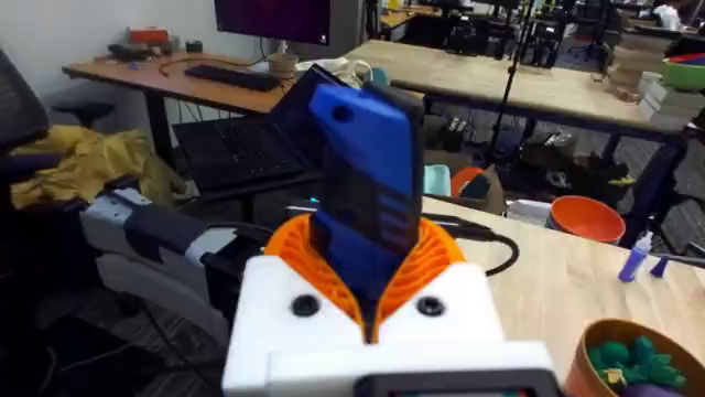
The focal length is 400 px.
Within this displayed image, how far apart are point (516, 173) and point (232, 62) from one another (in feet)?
6.581

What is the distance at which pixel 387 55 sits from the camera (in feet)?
8.107

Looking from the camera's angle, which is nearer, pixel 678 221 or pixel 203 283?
pixel 203 283

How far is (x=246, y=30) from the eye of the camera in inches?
70.34

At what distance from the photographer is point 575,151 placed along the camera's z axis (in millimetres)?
2938

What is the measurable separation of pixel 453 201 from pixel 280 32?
3.899ft

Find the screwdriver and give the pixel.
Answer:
(370, 188)

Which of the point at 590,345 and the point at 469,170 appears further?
the point at 469,170

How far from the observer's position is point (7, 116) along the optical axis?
41.39 inches

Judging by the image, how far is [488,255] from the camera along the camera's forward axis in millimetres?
737

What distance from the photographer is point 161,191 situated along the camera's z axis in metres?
1.587

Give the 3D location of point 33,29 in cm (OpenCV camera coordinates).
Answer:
(-122.2, -61.6, 151.8)

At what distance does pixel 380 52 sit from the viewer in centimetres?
251.1

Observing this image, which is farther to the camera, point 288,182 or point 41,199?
point 41,199

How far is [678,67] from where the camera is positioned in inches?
77.51

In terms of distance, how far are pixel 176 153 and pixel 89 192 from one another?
0.958m

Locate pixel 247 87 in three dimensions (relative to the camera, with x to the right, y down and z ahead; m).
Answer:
(-0.437, -0.416, 1.600)

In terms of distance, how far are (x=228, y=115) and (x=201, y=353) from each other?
1.414m
